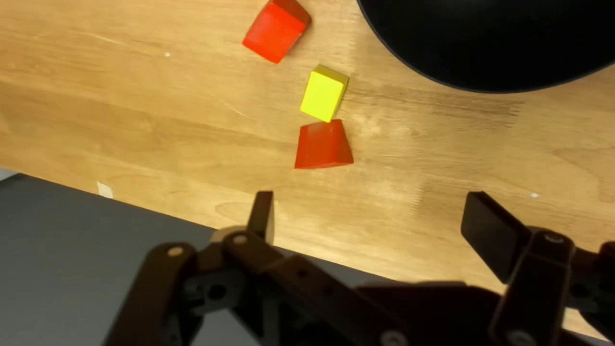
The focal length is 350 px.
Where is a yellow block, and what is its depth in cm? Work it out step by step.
Position in the image: (323, 95)
Edge pixels: (314, 117), (332, 69)
Apparent size = √((332 - 314)² + (117 - 69)²) = 51 px
Real size ≈ 4.1 cm
Distance = focal length × real size / apparent size = 350 × 4.1 / 51 = 28.1 cm
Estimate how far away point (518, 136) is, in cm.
27.2
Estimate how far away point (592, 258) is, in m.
0.113
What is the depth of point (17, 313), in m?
0.691
